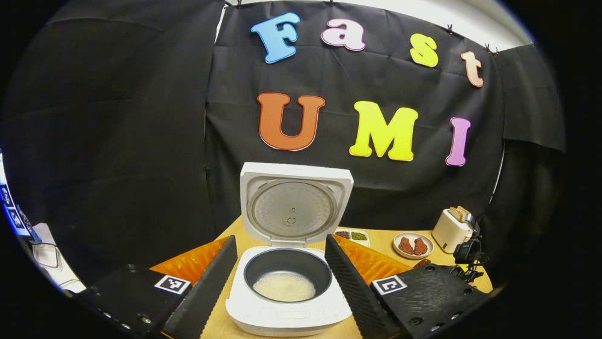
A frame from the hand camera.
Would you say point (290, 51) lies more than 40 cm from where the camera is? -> Yes.
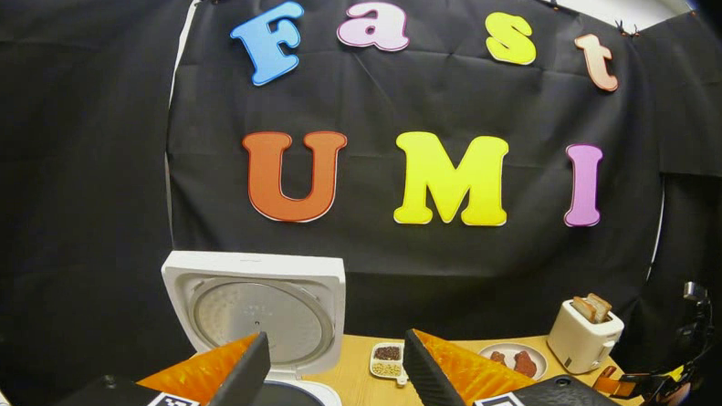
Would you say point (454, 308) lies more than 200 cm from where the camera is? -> No.
